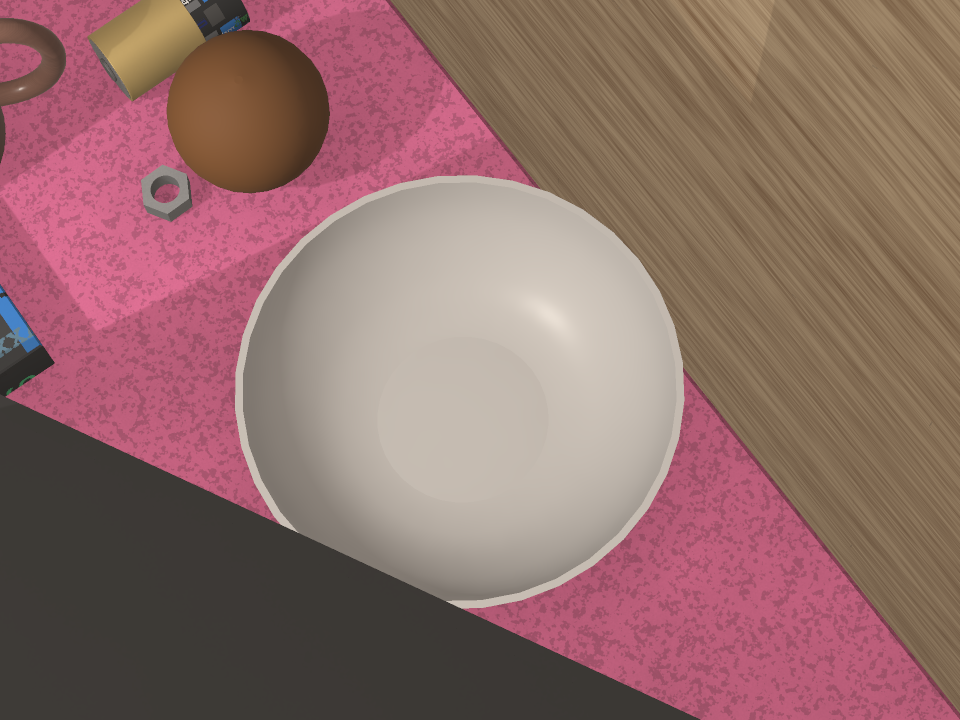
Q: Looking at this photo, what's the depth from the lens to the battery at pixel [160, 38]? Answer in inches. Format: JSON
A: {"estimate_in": 38.2}
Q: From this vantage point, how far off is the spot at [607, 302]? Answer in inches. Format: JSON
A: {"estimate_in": 36.9}
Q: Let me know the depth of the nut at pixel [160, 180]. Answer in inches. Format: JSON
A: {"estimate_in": 38.5}
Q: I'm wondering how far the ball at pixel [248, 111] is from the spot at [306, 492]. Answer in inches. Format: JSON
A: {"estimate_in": 6.0}
